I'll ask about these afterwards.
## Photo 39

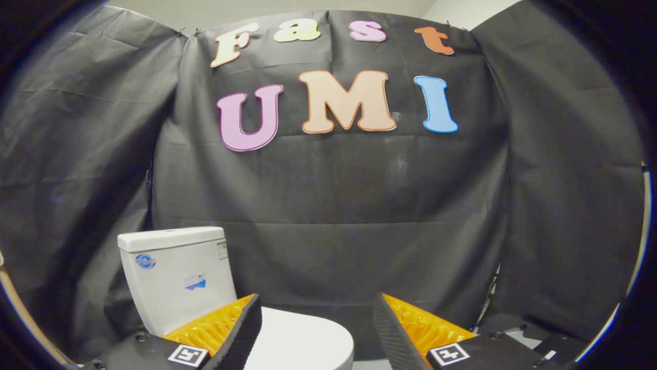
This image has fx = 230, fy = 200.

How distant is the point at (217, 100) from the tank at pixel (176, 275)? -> 84.6 centimetres.
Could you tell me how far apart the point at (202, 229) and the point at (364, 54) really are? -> 98.2 centimetres.
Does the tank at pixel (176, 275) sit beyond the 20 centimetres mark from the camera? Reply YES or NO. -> YES.
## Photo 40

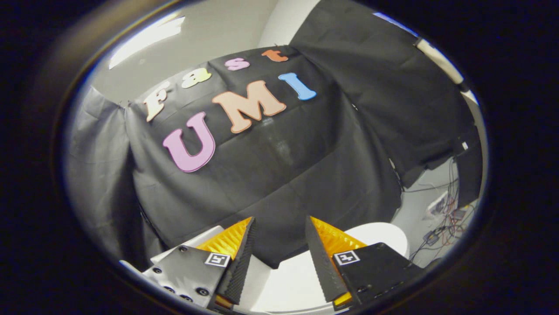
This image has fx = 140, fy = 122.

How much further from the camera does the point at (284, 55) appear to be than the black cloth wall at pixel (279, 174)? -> 19.5 centimetres.
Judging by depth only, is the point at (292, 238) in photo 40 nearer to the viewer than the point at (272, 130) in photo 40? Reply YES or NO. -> YES.
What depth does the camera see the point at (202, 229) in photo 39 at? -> 59.2 centimetres.
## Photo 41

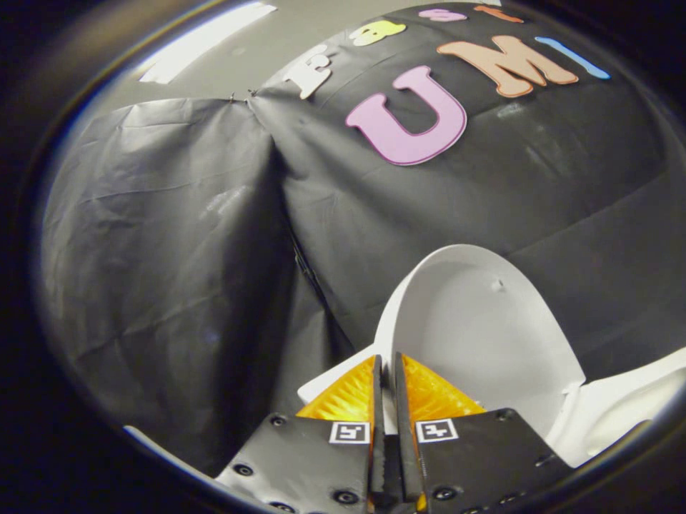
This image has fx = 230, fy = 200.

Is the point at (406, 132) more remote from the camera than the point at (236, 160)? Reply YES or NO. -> NO.
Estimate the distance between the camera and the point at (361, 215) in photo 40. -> 67.8 centimetres.
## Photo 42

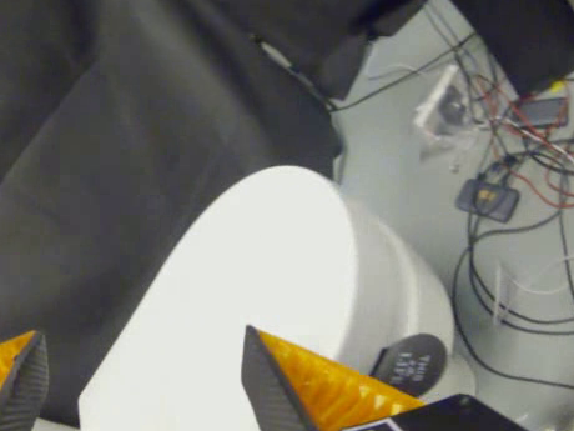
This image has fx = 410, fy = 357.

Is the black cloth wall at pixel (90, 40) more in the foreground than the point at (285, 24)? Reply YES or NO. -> YES.
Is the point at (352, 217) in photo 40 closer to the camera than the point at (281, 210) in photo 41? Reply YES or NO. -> YES.
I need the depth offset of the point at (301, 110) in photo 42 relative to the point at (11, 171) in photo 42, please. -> 47.1 centimetres.
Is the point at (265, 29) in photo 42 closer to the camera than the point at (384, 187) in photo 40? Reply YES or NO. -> NO.
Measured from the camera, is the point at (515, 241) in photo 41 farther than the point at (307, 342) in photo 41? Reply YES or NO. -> NO.
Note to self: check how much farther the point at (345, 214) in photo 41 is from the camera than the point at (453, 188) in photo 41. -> 21.2 centimetres.
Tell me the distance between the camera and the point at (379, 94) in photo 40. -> 72.9 centimetres.
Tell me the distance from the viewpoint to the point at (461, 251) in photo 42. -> 59.5 centimetres.
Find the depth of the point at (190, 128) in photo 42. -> 81.0 centimetres.
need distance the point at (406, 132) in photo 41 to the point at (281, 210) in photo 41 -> 53.0 centimetres.
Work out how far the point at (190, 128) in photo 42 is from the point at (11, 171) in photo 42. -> 37.9 centimetres.
